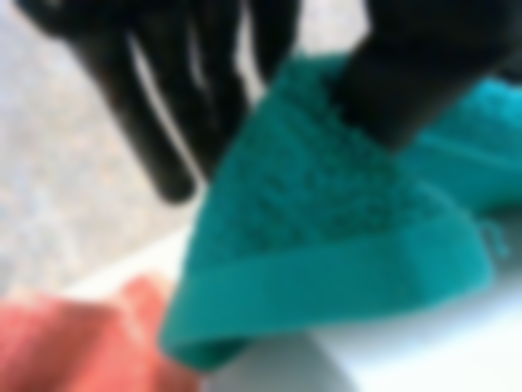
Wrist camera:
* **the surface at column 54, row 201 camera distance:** 56.2 cm
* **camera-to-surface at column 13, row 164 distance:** 53.4 cm
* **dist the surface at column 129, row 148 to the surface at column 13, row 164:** 18.5 cm
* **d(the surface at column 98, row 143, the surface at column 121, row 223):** 15.3 cm
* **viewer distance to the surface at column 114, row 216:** 60.1 cm
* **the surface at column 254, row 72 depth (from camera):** 65.8 cm
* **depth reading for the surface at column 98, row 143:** 57.5 cm
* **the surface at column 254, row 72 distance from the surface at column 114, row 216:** 39.8 cm
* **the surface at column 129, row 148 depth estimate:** 59.4 cm
